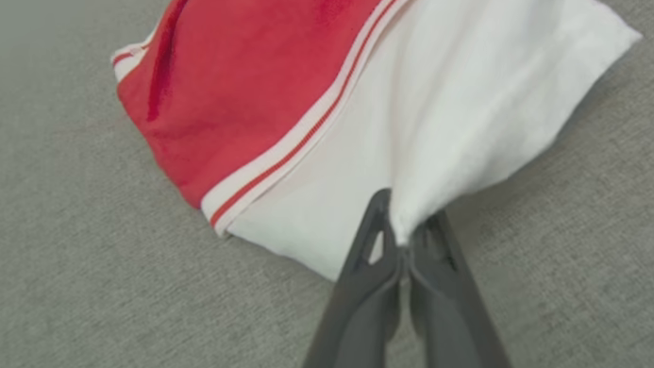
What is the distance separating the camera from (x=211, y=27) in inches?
7.34

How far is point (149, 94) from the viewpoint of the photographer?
0.632 ft

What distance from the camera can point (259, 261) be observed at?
170 mm

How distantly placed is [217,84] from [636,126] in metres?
0.151

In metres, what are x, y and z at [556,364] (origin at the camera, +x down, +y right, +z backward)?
(0.050, 0.062, -0.117)

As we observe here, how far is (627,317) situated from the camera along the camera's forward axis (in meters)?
0.114

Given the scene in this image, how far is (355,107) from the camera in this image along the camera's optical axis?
163mm

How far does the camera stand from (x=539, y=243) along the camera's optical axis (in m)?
0.131

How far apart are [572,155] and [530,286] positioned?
0.148ft

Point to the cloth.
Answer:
(403,226)

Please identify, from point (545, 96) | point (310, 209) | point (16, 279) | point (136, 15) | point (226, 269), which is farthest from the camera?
point (136, 15)

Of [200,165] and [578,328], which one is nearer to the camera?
[578,328]

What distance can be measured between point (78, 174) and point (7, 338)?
0.245 feet

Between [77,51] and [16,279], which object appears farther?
[77,51]

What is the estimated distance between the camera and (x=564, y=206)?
0.132 metres

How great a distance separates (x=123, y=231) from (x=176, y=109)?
2.22 inches

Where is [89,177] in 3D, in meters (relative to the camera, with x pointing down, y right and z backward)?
(-0.003, -0.108, -0.234)

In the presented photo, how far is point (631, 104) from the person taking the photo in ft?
0.442
